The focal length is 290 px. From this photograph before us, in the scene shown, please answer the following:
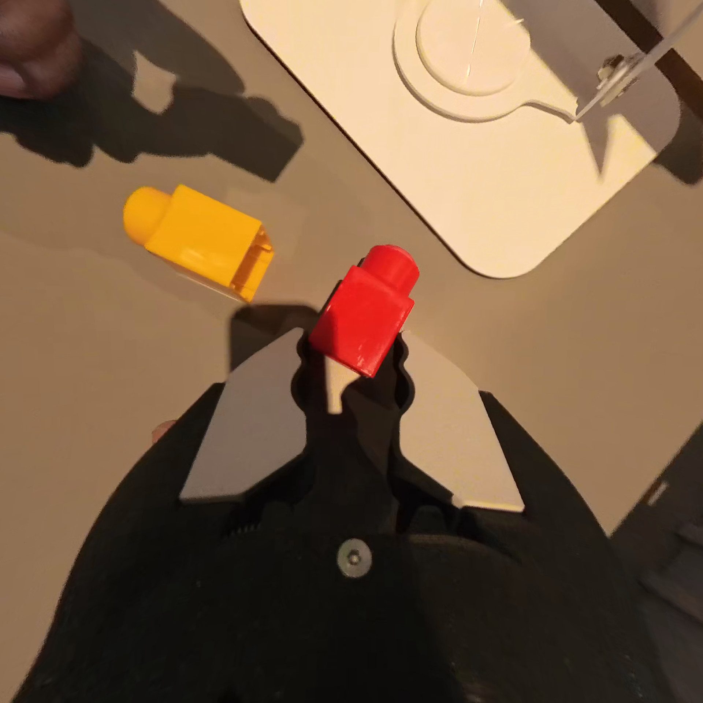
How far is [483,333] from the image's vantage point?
0.519 ft

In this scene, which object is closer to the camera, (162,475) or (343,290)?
(162,475)

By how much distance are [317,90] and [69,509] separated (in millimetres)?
244

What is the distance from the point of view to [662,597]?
0.140 m

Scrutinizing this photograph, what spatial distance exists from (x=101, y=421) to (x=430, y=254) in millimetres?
186

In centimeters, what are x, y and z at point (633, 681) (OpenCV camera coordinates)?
(4.0, 4.7, 4.2)

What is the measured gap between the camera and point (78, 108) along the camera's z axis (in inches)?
6.02

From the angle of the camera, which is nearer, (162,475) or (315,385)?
(162,475)

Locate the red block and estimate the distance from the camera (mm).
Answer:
(365, 315), 125 mm

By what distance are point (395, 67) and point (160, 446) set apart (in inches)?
8.42

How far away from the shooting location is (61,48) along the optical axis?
5.06 inches

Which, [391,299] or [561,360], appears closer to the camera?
[391,299]

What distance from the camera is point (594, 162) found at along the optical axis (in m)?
0.166

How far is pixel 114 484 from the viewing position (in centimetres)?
14.0

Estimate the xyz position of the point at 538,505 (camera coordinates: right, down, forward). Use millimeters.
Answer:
(40, 33, 63)

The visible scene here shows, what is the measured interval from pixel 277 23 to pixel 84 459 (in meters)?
0.246

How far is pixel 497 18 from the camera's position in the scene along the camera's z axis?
0.160 metres

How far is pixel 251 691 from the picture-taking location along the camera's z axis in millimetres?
37
